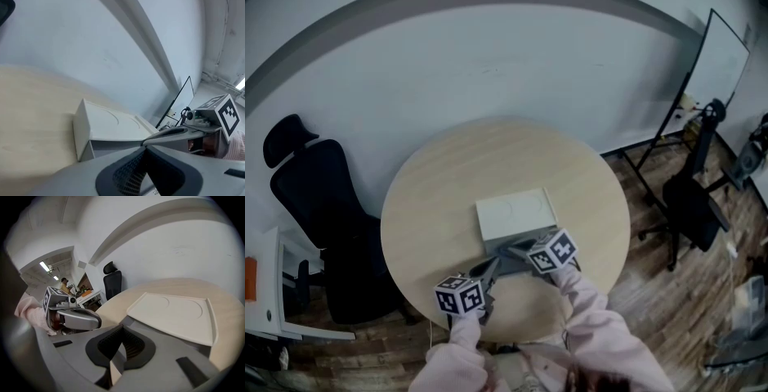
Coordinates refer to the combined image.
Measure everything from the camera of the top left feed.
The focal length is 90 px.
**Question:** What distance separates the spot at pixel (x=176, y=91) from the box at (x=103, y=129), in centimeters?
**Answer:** Approximately 220.7 cm.

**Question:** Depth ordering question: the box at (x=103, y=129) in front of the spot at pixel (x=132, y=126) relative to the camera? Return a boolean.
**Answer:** True

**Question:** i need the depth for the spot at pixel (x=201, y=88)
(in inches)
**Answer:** Approximately 116.5 in.

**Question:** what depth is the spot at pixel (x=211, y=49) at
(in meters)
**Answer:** Approximately 1.518 m.

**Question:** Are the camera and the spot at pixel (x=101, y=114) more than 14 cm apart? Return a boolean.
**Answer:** True

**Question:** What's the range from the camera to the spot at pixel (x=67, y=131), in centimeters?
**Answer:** Approximately 22.8 cm.

